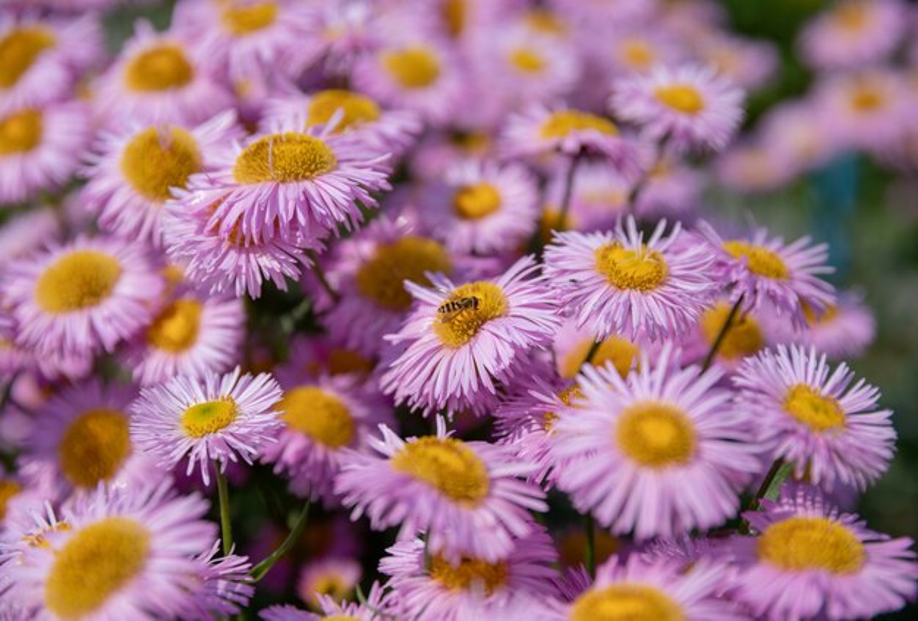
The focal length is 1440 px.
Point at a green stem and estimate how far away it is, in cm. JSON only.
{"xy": [225, 513], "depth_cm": 24.7}
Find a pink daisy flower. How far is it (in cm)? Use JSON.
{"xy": [443, 492], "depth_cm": 22.4}
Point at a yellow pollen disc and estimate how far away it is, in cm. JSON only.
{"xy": [811, 546], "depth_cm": 22.6}
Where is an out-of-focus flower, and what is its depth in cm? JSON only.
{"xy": [817, 417], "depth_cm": 23.6}
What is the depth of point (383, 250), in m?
0.305
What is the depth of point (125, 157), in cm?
30.3
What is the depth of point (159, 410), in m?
0.256
